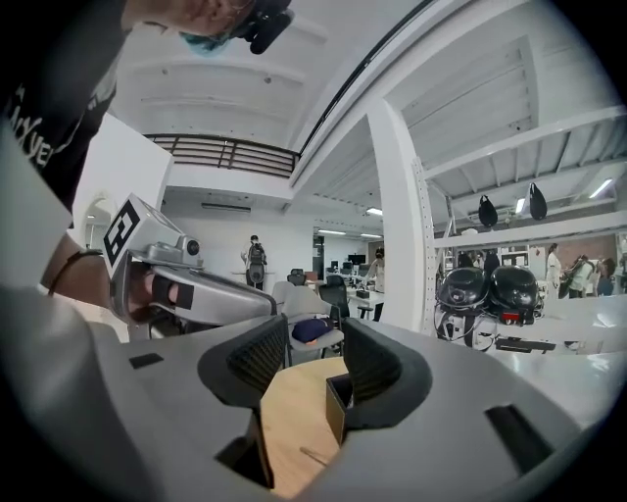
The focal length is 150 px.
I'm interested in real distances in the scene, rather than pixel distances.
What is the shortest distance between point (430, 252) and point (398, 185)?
1.486 feet

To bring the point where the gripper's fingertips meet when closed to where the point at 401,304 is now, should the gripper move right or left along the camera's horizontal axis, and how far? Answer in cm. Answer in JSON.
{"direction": "right", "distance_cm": 52.5}

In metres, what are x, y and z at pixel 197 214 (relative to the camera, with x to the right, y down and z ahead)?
(-3.097, -0.919, 3.302)

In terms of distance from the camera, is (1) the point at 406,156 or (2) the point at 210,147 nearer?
(1) the point at 406,156

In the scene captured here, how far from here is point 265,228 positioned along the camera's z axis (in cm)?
407.8

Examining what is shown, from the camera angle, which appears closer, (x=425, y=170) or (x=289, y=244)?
(x=425, y=170)

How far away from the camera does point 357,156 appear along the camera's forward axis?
2.02 m

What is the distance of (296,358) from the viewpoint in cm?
149.8

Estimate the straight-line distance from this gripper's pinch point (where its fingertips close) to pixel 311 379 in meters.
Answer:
0.40

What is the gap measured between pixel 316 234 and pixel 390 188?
4716 millimetres

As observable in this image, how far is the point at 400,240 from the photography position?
818 millimetres

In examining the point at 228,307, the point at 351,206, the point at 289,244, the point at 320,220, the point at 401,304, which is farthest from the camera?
the point at 320,220

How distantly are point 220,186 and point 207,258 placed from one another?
1904 mm

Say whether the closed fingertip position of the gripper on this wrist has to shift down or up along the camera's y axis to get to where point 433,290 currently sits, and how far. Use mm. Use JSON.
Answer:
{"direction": "down", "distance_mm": 188}

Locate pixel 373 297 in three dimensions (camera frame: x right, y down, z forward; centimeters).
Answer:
(90.2, 73.8, 210.1)

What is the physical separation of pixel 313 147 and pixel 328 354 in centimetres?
278.5

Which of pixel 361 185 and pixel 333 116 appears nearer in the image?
pixel 333 116

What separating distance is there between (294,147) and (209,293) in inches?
224.38

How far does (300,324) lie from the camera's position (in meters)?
1.10

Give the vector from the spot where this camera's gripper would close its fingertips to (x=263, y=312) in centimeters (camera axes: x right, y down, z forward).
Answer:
(-3.8, 0.3, 1.6)

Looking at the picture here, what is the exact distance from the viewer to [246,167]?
2.87 metres

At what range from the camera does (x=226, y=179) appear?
8.662 ft

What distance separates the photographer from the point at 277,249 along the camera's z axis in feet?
13.71

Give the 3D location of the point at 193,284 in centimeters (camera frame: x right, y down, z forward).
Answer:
(-10.0, 3.0, 10.2)

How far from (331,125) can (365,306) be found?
2.42 meters

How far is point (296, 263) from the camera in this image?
173.13 inches

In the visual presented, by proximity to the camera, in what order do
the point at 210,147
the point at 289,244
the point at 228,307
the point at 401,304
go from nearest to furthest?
1. the point at 228,307
2. the point at 401,304
3. the point at 210,147
4. the point at 289,244
